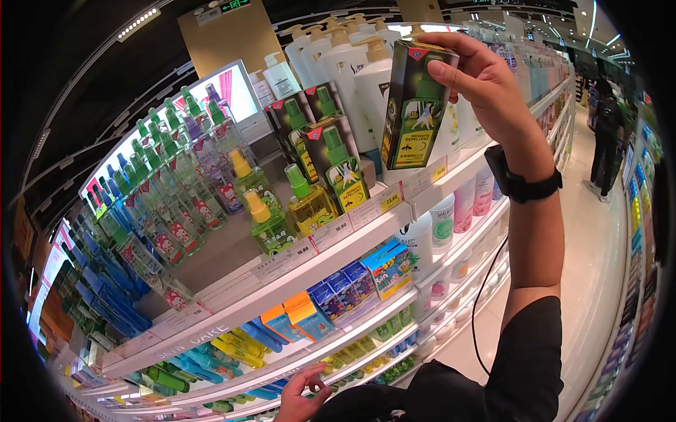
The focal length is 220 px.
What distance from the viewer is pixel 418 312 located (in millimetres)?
656

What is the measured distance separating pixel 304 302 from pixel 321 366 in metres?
0.135

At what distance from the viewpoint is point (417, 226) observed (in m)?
0.422

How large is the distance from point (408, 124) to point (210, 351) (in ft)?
1.975

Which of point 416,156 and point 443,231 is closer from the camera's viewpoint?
point 416,156

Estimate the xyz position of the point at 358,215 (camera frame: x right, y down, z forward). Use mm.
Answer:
(28, 5, 306)

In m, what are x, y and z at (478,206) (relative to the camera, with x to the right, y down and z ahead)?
(0.427, -0.015, 0.562)

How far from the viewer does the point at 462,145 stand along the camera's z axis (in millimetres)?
380

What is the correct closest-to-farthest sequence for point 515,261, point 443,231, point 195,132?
point 515,261, point 195,132, point 443,231

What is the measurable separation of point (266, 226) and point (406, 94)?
0.741 feet

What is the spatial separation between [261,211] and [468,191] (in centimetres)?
48.5

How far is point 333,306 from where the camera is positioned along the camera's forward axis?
1.349 feet

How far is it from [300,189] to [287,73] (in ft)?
1.675

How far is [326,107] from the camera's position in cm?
33.3

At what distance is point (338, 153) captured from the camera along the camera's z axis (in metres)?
0.270

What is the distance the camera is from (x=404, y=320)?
62.7 cm

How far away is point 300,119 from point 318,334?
0.429m

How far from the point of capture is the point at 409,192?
33.6cm

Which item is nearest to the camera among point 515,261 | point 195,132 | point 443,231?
point 515,261

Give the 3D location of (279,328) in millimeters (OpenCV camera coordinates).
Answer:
(-132, 258, 417)

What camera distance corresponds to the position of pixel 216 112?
306mm

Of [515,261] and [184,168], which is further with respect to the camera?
[184,168]
